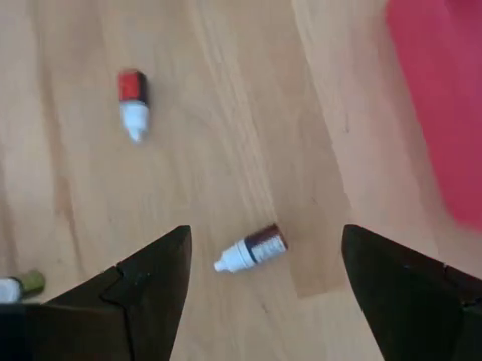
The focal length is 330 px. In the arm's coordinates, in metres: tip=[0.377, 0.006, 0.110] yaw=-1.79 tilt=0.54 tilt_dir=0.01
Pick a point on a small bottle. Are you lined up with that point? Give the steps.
Small bottle: pixel (263, 245)
Going straight down, the gripper lands at: (272, 238)
Error right in the image ≈ -0.005 m
Error up in the image ≈ -0.004 m
Image right, in the arm's axes = (cos(yaw), sin(yaw)) = (cos(-1.79), sin(-1.79)) = (-0.217, -0.976)
Image up, in the arm's axes = (-sin(yaw), cos(yaw)) = (0.976, -0.217)
Move = error right × image right + error up × image up = -0.005 × (-0.217, -0.976) + (-0.004) × (0.976, -0.217) = (-0.003, 0.006) m
Goal = tip + move = (0.377, 0.006) + (-0.003, 0.006) = (0.374, 0.012) m
Length of the move = √((-0.003)² + 0.006²) = 0.007 m
Lined up (within 0.02 m)? 0.007 < 0.02, so yes
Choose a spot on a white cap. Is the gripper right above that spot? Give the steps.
White cap: pixel (134, 108)
Going straight down, the gripper lands at: (272, 238)
Error right in the image ≈ -0.091 m
Error up in the image ≈ 0.084 m
Image right, in the arm's axes = (cos(yaw), sin(yaw)) = (cos(-1.79), sin(-1.79)) = (-0.217, -0.976)
Image up, in the arm's axes = (-sin(yaw), cos(yaw)) = (0.976, -0.217)
Move = error right × image right + error up × image up = -0.091 × (-0.217, -0.976) + 0.084 × (0.976, -0.217) = (0.102, 0.071) m
Goal = tip + move = (0.377, 0.006) + (0.102, 0.071) = (0.479, 0.077) m
Length of the move = √(0.102² + 0.071²) = 0.124 m
Lined up (within 0.02 m)? 0.124 ≥ 0.02, so no
